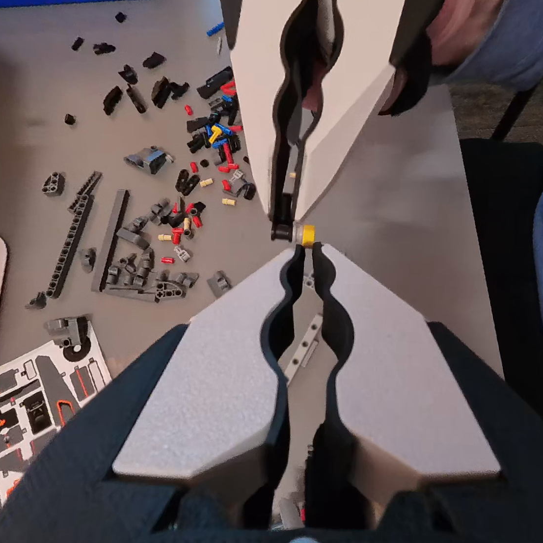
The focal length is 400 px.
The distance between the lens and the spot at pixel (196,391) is 7.8 centimeters.
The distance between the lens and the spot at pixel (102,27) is 49.0 centimeters.
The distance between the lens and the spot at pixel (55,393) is 34.0 centimeters.
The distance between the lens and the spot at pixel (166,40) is 47.0 centimeters.
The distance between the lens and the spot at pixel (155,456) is 6.6 centimeters.
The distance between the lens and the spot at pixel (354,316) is 9.5 centimeters.
